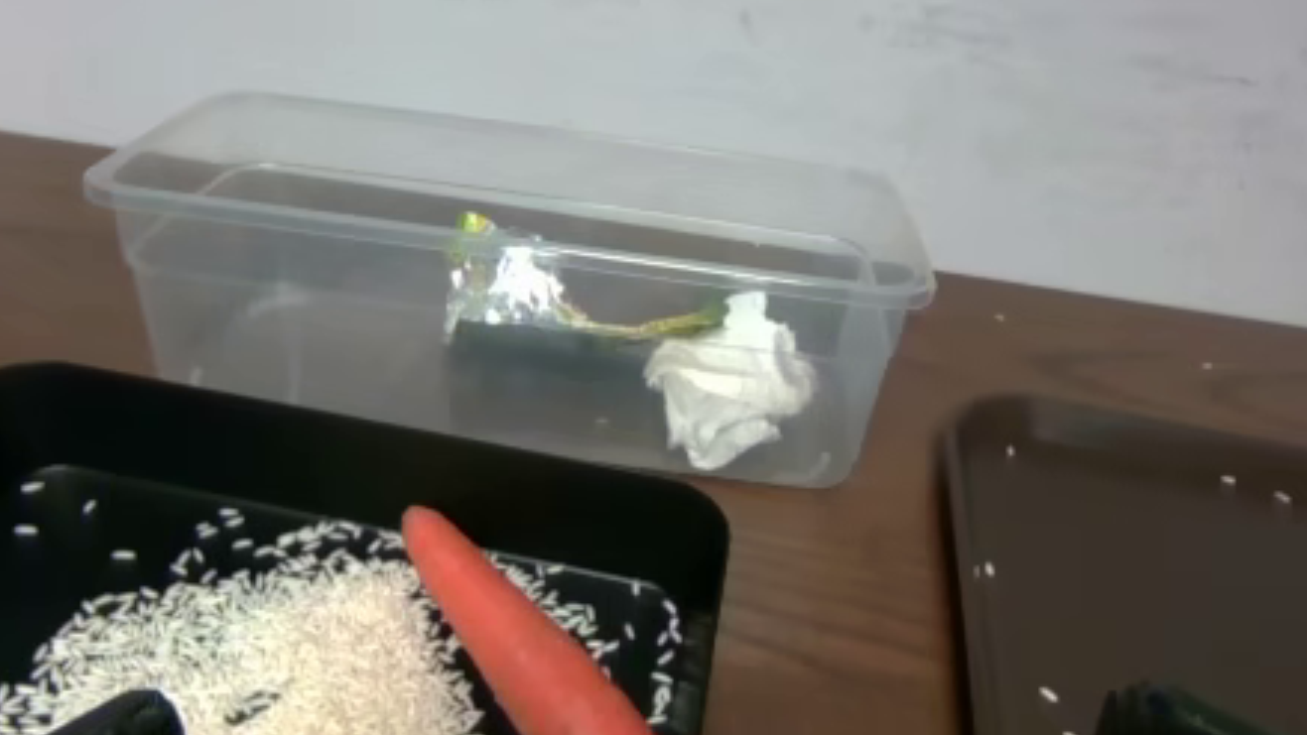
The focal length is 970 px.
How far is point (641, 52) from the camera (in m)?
0.566
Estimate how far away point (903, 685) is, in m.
0.322
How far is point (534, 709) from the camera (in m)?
0.267
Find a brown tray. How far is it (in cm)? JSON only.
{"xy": [1186, 575], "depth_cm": 37.9}
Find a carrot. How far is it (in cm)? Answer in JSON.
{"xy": [585, 730], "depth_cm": 25.9}
